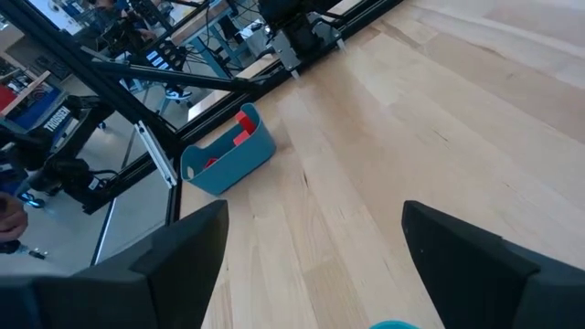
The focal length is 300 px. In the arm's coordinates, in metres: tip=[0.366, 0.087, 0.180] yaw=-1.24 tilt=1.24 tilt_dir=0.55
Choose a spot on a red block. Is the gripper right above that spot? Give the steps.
Red block: at (242, 118)
Where the gripper would land: below the picture
Gap right in the picture ≈ -0.157 m
Gap up in the picture ≈ 0.299 m
Picture right, in the arm's axes = (cos(yaw), sin(yaw)) = (cos(-1.24), sin(-1.24)) = (0.325, -0.946)
Picture up, in the arm's axes = (-sin(yaw), cos(yaw)) = (0.946, 0.325)
Move = gap right * picture right + gap up * picture up = -0.157 * (0.325, -0.946) + 0.299 * (0.946, 0.325) = (0.232, 0.246) m
Target = tip + move = (0.366, 0.087) + (0.232, 0.246) = (0.598, 0.333) m
Distance to move = sqrt(0.232^2 + 0.246^2) = 0.338 m
Lined up (within 0.02 m)? 0.338 >= 0.02, so no
